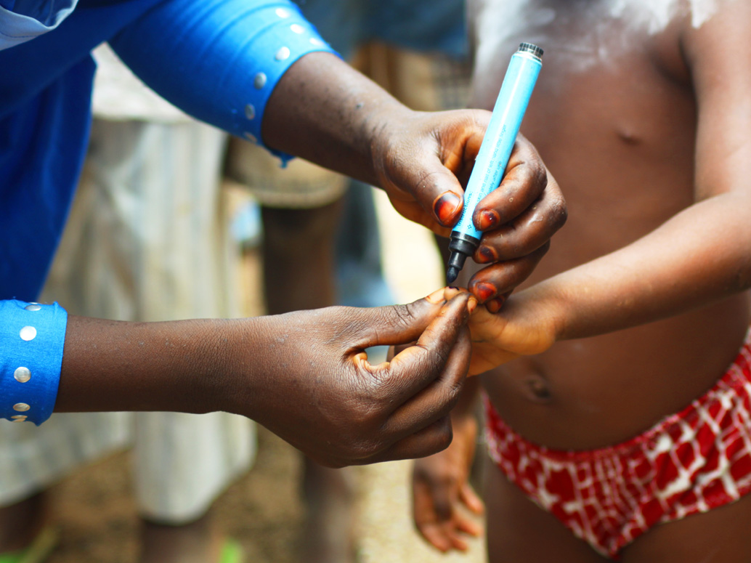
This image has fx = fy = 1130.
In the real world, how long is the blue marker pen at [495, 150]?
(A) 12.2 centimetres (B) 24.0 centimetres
(A)

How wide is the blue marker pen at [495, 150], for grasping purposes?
1.4 centimetres

